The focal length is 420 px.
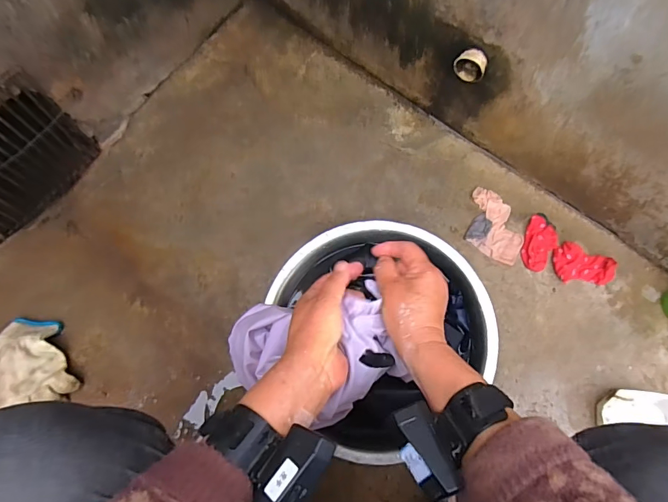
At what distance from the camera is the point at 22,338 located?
664mm

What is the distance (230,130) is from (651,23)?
65.8 cm

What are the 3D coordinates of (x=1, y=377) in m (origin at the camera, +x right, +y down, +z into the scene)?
(-0.483, 0.184, 0.651)

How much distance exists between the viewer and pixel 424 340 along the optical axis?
1.254 feet

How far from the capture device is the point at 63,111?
696 mm

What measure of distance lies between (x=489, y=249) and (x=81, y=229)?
72.3 centimetres

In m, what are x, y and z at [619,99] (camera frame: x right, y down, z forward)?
(0.385, -0.204, 0.539)

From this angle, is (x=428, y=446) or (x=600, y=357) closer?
(x=428, y=446)

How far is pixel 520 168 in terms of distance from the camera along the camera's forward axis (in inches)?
30.33

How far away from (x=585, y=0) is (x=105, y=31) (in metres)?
0.68

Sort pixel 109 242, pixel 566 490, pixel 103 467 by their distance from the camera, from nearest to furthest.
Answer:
pixel 566 490 < pixel 103 467 < pixel 109 242

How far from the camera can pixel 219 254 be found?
0.75 meters

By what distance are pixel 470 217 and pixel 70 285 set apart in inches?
27.61

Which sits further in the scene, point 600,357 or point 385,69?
point 385,69

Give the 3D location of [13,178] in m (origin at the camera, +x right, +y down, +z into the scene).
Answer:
(-0.504, -0.115, 0.697)

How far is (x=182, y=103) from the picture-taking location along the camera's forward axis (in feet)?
2.66

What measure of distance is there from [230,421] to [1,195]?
0.63 metres

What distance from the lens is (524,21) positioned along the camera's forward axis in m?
0.54

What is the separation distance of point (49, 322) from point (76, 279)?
0.258 ft

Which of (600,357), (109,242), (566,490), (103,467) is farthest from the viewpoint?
(109,242)

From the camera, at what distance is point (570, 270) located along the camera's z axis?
706 millimetres

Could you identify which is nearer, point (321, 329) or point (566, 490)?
point (566, 490)

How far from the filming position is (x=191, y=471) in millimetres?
293
